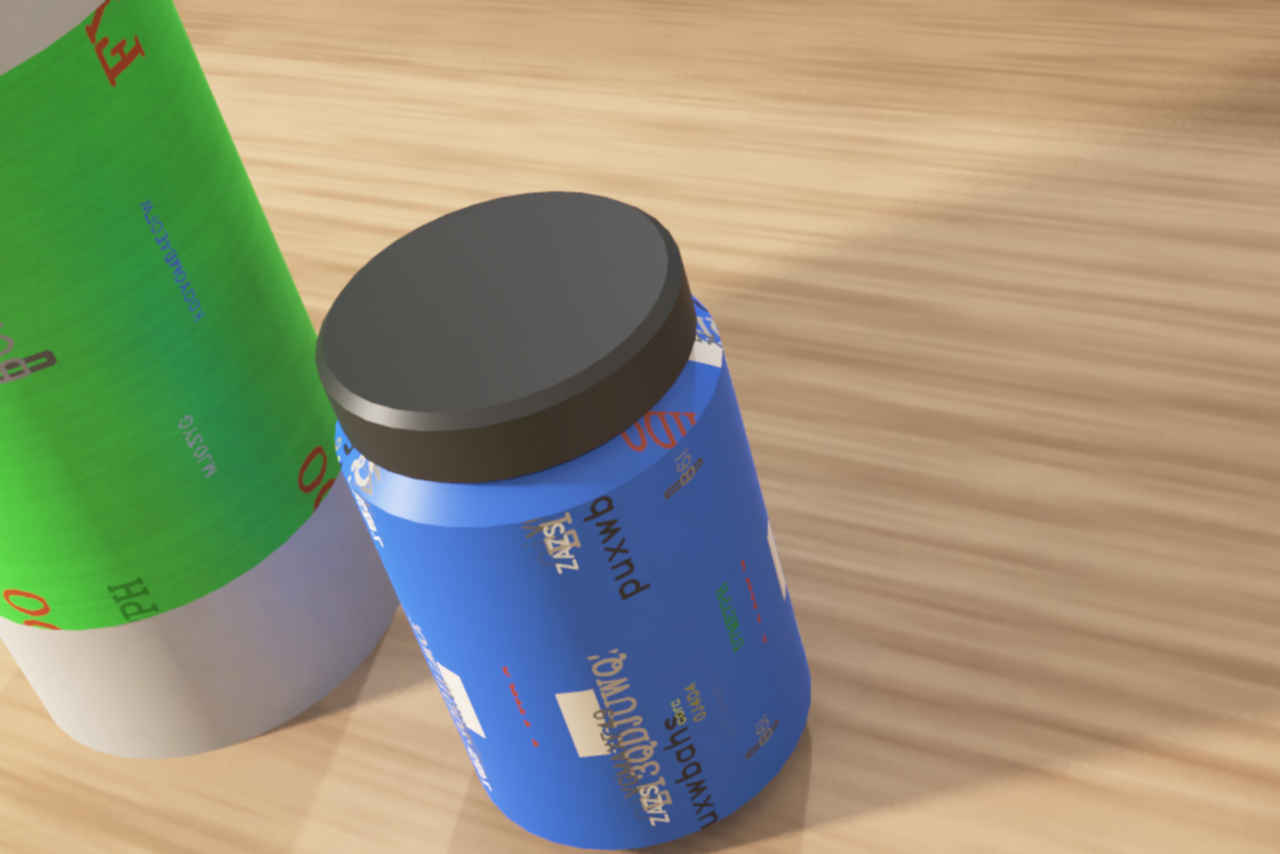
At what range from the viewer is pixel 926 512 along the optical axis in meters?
0.419

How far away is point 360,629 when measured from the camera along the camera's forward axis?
423mm

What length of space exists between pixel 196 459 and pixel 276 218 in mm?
213

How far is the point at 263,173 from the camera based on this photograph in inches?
23.63

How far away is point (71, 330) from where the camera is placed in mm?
351

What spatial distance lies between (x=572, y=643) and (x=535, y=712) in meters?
0.020

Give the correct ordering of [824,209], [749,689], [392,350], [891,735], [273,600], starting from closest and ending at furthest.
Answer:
1. [392,350]
2. [749,689]
3. [891,735]
4. [273,600]
5. [824,209]

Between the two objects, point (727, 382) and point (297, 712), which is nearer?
point (727, 382)

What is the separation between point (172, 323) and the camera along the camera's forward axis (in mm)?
362

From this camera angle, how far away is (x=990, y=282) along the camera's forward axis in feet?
1.556

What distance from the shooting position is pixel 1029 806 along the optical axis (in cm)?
35.6

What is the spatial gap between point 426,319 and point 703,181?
0.227m

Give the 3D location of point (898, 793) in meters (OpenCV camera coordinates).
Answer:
(0.048, 0.068, 0.365)

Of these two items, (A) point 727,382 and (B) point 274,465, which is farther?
(B) point 274,465

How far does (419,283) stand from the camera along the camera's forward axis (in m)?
0.332

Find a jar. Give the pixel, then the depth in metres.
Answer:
[570,514], 0.311 metres

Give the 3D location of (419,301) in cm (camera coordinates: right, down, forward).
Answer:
(-3.7, -2.1, 32.8)

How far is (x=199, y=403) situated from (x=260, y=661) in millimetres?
63
